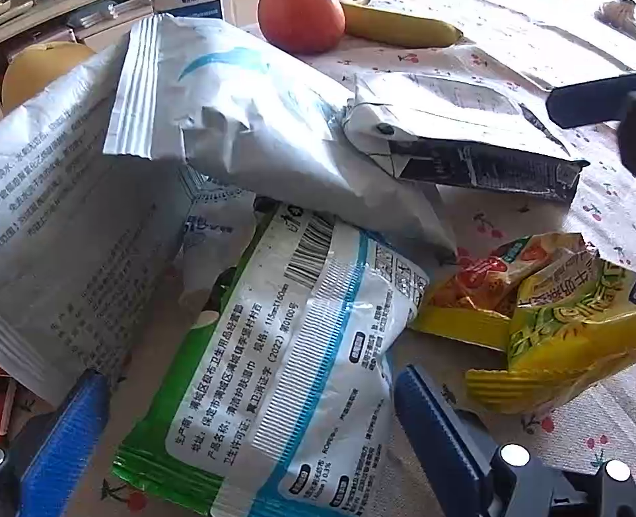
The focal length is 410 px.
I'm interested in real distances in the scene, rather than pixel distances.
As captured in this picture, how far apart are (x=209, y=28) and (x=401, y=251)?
4.29 inches

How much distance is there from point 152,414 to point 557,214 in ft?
0.682

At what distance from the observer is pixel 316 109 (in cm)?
14.0

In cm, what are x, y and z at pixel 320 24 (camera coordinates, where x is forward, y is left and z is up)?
(29.8, -0.9, 19.4)

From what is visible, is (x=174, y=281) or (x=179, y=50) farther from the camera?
(x=174, y=281)

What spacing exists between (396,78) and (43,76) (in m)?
0.207

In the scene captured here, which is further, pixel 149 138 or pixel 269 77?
pixel 269 77

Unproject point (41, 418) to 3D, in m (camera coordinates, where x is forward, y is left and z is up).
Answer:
(0.074, 0.064, -0.039)

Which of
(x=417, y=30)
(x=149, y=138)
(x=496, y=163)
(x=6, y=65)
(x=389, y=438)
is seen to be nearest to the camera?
(x=149, y=138)

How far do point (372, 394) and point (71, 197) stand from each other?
0.100 metres

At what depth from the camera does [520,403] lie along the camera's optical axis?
0.311 feet

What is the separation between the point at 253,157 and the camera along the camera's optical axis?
0.107m

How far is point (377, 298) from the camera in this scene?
12.2 cm

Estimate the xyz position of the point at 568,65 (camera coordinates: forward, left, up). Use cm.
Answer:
(35.3, -29.2, 21.2)

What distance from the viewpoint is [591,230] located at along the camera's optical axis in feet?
0.603

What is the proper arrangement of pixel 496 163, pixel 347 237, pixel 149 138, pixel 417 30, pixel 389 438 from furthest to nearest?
1. pixel 417 30
2. pixel 496 163
3. pixel 347 237
4. pixel 389 438
5. pixel 149 138

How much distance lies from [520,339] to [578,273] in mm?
34

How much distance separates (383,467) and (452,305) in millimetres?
60

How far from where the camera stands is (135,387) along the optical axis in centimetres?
12.7

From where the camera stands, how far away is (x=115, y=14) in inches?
39.32

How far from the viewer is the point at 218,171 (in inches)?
4.08

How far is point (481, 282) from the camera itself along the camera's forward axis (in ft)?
0.455

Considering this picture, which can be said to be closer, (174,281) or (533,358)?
(533,358)
